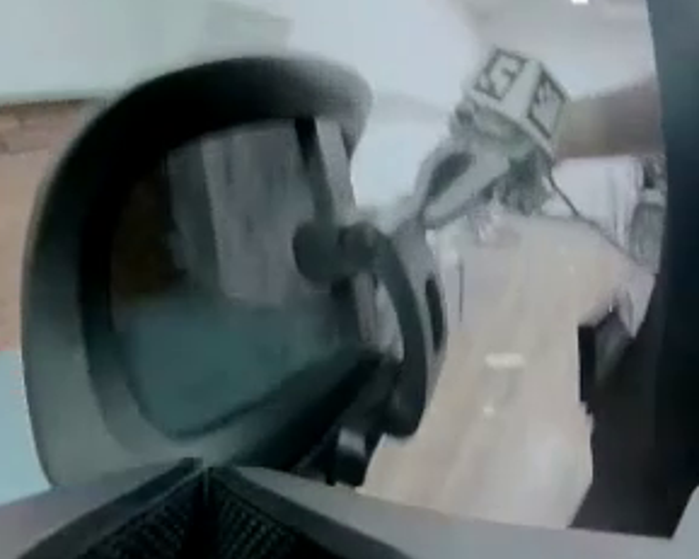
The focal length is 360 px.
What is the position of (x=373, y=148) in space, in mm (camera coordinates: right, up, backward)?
(180, 827, -2368)

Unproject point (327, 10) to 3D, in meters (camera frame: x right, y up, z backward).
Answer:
(-0.018, 1.418, -1.752)

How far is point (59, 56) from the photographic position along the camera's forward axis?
0.677 meters

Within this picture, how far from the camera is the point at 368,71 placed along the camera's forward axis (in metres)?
2.158

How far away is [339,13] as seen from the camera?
6.024 feet

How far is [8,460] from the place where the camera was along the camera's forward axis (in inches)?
15.33

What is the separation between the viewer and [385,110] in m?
2.391

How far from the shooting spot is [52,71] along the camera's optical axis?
669mm

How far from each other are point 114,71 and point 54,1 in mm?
270

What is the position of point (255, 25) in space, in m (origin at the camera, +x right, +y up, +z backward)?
(-0.251, 0.848, -1.058)

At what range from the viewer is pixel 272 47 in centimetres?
120.6

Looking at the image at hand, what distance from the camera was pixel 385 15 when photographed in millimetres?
2230

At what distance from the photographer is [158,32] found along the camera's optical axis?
93.5 centimetres
